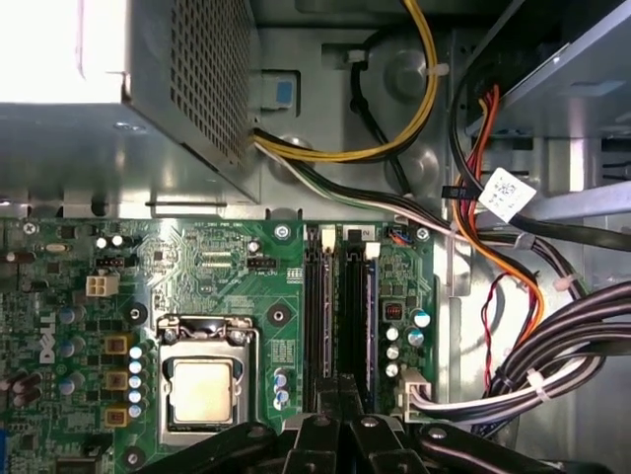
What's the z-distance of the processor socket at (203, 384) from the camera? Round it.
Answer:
20 centimetres
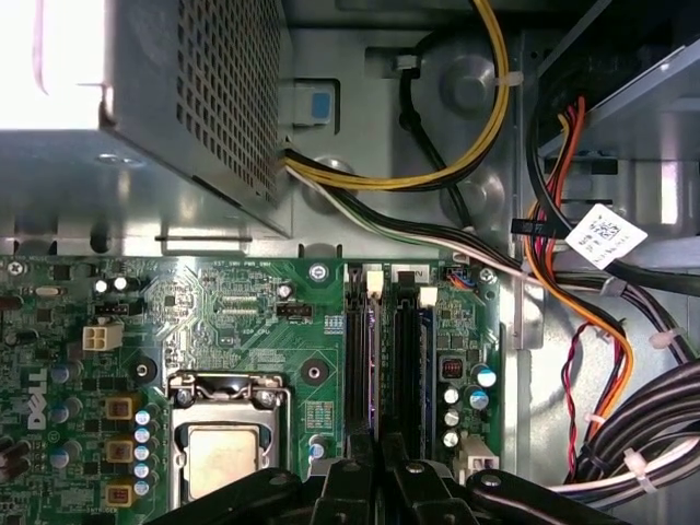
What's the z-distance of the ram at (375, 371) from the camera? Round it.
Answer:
18 centimetres
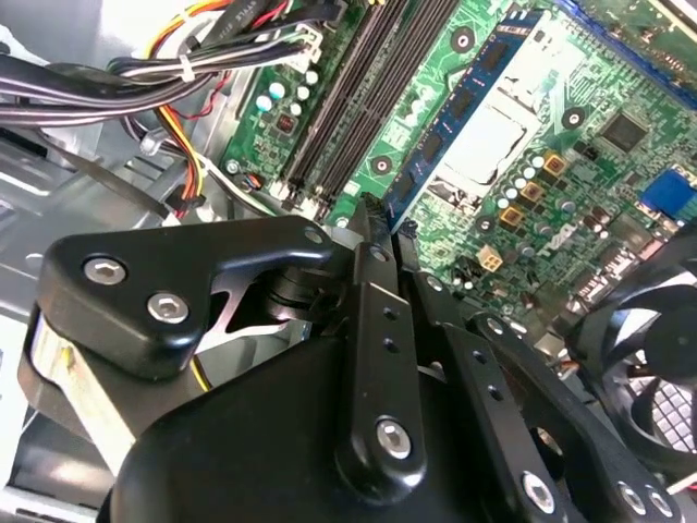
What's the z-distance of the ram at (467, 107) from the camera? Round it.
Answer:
14 centimetres
